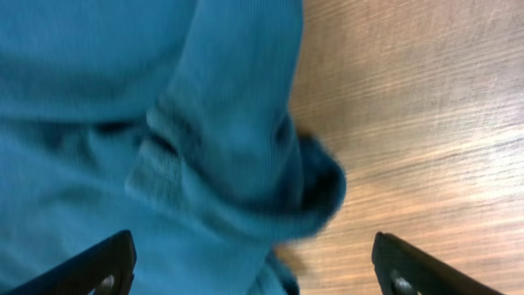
- Tell me which way, left or right, the TCP should go for the deep-blue garment at (151, 147).
- Left.
- Report the distance the deep-blue garment at (151, 147) lies ahead of the fingertips along the gripper's heading.
- Roughly 5.1 cm.
- What up/down adjustment of the end effector, in its own frame, centers it on the deep-blue garment at (151, 147)?
- Up 1.4 cm.
